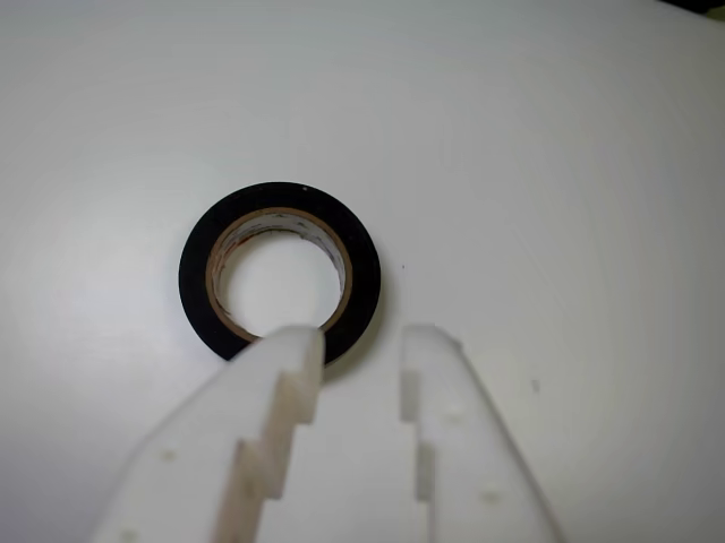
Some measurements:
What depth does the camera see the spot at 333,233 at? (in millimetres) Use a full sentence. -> Along the camera's viewing axis, the spot at 333,233 is 207 mm out.
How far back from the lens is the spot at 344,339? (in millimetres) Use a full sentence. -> From the viewpoint of this photo, the spot at 344,339 is 199 mm away.
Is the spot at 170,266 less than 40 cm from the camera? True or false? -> True
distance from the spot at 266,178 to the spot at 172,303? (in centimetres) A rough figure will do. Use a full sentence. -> The distance from the spot at 266,178 to the spot at 172,303 is 12 cm.
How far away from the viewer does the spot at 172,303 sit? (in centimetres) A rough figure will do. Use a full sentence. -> The camera sees the spot at 172,303 at a depth of 21 cm.
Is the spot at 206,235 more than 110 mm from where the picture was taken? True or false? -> True
